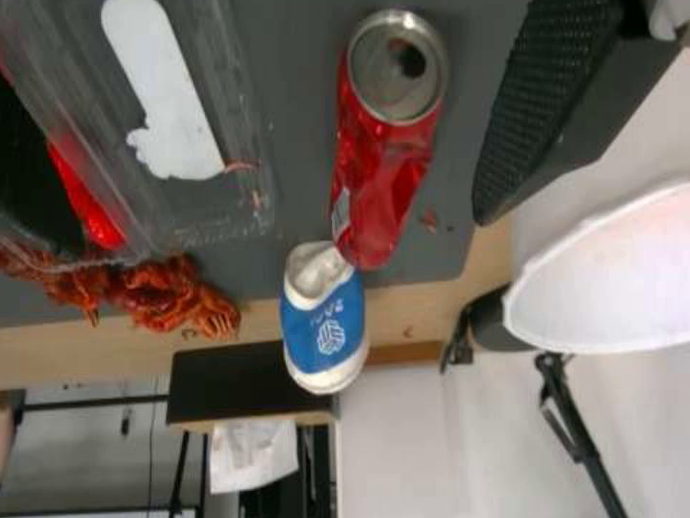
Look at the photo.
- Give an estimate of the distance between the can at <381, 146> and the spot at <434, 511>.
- 50.4 centimeters
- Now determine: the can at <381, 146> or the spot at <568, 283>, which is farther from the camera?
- the spot at <568, 283>
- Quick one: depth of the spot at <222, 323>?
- 51.1 centimeters
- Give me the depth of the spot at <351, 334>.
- 46.8 centimeters
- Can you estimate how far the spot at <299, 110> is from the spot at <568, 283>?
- 24.2 centimeters
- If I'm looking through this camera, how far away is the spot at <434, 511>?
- 64.0 centimeters
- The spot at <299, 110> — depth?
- 30.7 centimeters
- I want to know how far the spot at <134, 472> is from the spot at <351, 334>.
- 275.7 centimeters
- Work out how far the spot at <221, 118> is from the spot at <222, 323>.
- 25.0 centimeters
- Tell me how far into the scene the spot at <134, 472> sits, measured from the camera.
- 274.2 centimeters
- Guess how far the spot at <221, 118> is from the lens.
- 30.0 centimeters
